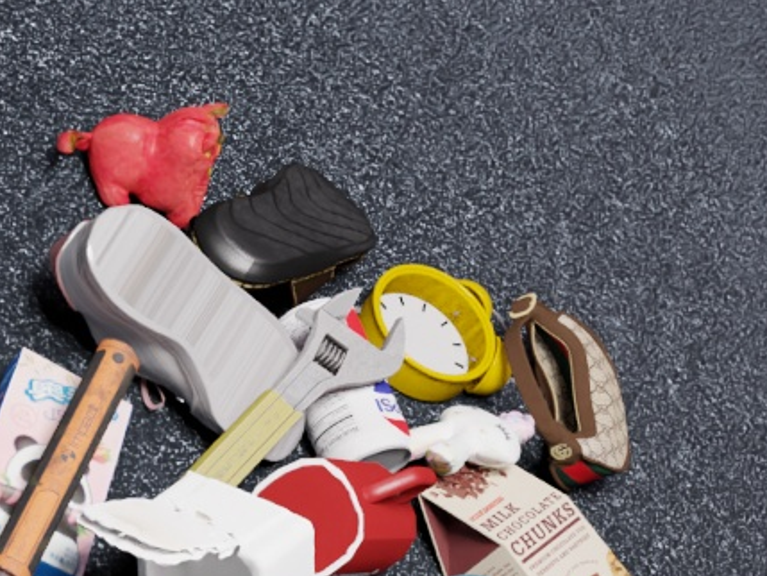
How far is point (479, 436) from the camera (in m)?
1.24
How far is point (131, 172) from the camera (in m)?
1.21
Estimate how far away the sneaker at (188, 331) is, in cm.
116.7
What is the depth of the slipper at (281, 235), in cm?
128.2
